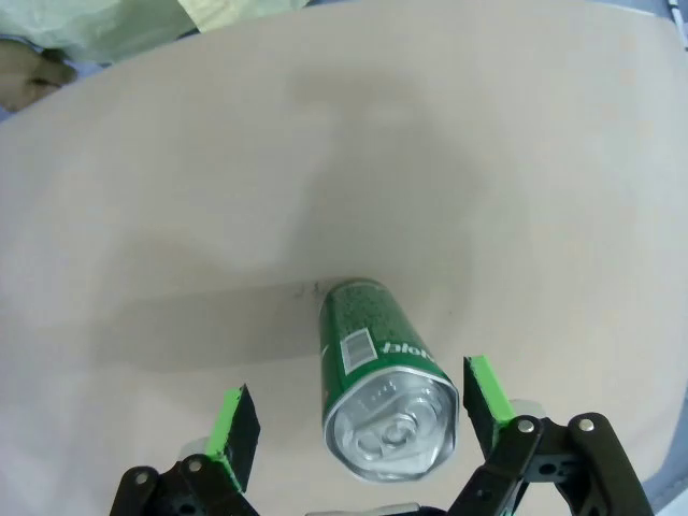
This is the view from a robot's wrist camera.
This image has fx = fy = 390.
Query: Check which of the point at x=81, y=154 and the can at x=377, y=367 is farther from the camera. Reply in plain English.
Result: The point at x=81, y=154 lies farther out.
Query: Let me check the distance from the point at x=51, y=190 to the can at x=377, y=367. Reply in plain English.
Result: That's roughly 8.6 inches.
Query: What is the distance between the point at x=312, y=299 and the point at x=562, y=178, measured point to point? Reply in plain English.
Result: Somewhere around 8.4 inches.
Query: Is the point at x=526, y=230 or the point at x=576, y=423 the nearer one? Reply in plain English.
Result: The point at x=576, y=423 is nearer the lens.
Query: What's the distance between the point at x=560, y=47 and the point at x=576, y=423? Reply in plain English.
Result: Somewhere around 10.4 inches.
Query: From where this photo was taken, how far away is the point at x=51, y=190? Reply in plain English.
Result: The camera is 7.6 inches from the point at x=51, y=190.
